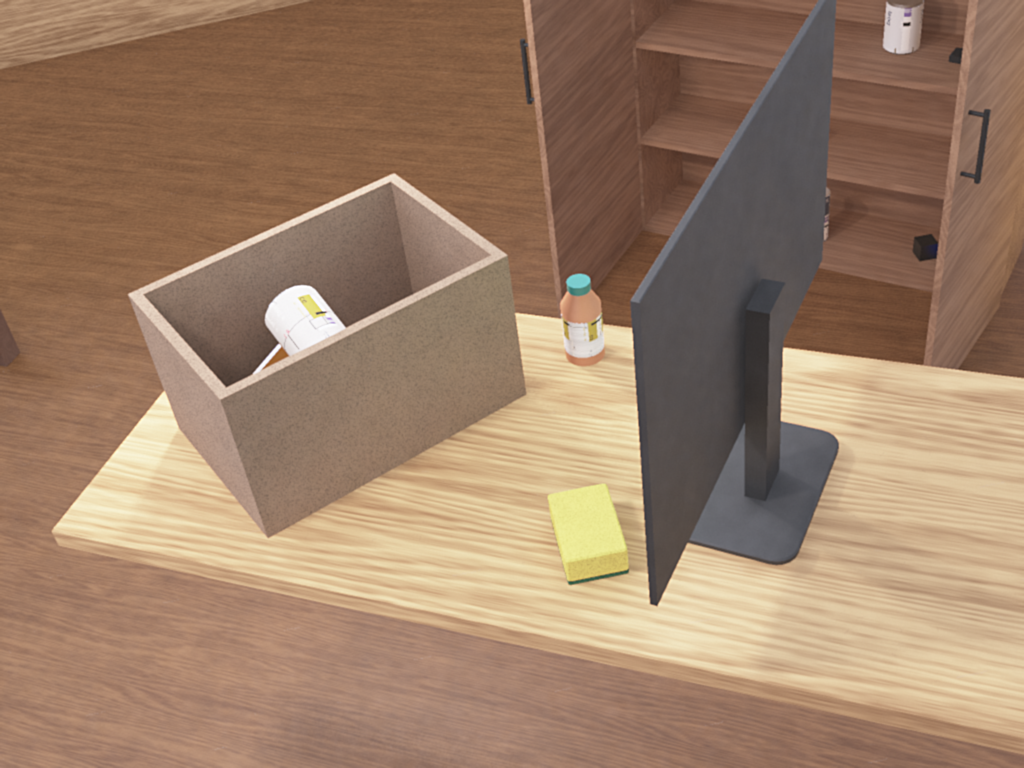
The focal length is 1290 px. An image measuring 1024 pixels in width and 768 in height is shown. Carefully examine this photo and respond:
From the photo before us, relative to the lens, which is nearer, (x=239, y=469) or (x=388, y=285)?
(x=239, y=469)

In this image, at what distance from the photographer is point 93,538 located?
1562 millimetres

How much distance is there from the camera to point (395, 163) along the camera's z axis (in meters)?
3.616

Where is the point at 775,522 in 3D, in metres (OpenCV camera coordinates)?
(0.295, 0.155, 1.446)

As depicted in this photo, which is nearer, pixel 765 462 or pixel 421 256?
pixel 765 462

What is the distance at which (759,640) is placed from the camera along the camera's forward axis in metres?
1.339

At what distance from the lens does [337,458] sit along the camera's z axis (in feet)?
5.023

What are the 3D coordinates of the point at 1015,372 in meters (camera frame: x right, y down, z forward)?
(1.047, -0.024, 2.688)

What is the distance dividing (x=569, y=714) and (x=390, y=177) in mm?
988

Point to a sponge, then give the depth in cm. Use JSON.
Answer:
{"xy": [588, 534], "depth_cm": 142.2}

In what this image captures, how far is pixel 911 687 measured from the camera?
4.185ft

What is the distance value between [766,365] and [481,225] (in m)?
2.054

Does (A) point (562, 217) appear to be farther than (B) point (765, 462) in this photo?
Yes

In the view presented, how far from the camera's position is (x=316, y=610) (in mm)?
2408

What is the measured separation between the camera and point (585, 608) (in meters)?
1.396

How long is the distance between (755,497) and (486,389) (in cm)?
36.5

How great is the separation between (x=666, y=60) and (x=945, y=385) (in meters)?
1.677

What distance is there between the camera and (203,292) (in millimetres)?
1604
